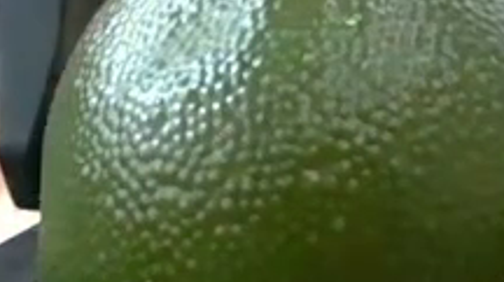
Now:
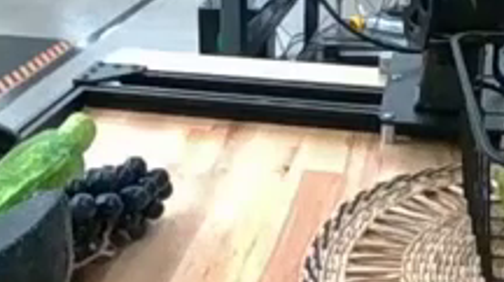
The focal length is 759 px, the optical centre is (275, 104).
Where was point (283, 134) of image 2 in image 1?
out of view
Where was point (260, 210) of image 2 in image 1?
hidden
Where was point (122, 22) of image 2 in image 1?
out of view
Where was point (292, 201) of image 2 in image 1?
hidden
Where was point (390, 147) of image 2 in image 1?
out of view
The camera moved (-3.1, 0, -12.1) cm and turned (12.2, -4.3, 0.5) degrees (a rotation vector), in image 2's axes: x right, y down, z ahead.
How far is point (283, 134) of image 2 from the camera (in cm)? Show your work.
Same point in image 1: out of view, so can't triangulate
Depth by eye ≈ 70.3 cm
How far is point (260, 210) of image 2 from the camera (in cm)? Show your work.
Same point in image 1: hidden, so can't triangulate
Depth by eye ≈ 57.8 cm
